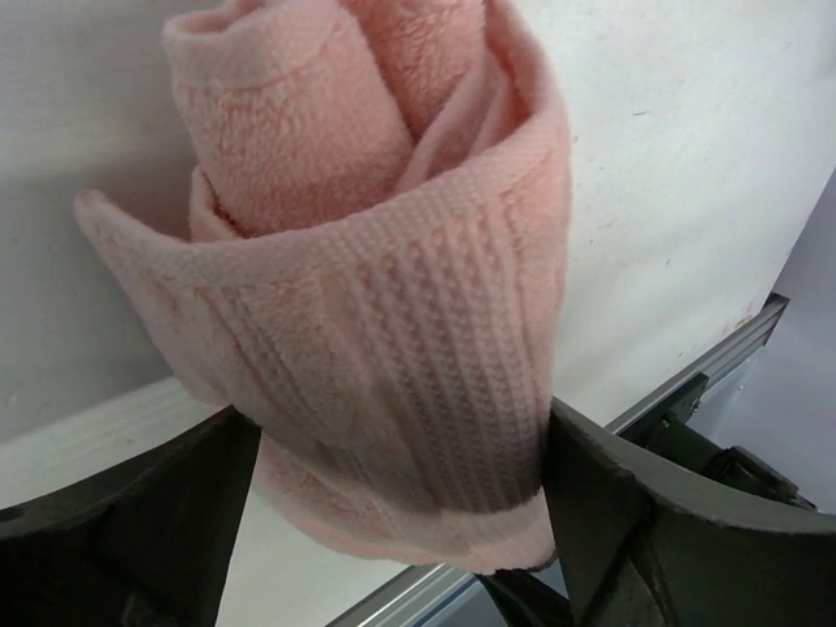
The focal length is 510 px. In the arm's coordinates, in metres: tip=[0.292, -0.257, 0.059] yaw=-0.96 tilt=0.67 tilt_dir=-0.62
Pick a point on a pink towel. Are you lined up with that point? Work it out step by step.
Pink towel: at (361, 294)
Going straight down, the gripper lands at: (317, 318)
Error right in the picture ≈ -0.023 m (measured in the arm's xy plane; from this camera angle, the point appears right of the landing spot)
Error up in the picture ≈ 0.060 m
Picture right, in the arm's axes = (cos(yaw), sin(yaw)) = (cos(-0.96), sin(-0.96)) = (0.574, -0.819)
Picture up, in the arm's axes = (-sin(yaw), cos(yaw)) = (0.819, 0.574)
Move = error right * picture right + error up * picture up = -0.023 * (0.574, -0.819) + 0.060 * (0.819, 0.574) = (0.036, 0.053) m
New position = tip + move = (0.292, -0.257) + (0.036, 0.053) = (0.328, -0.204) m
Distance to move = sqrt(0.036^2 + 0.053^2) = 0.064 m
Lined up (within 0.02 m)? 0.064 >= 0.02, so no
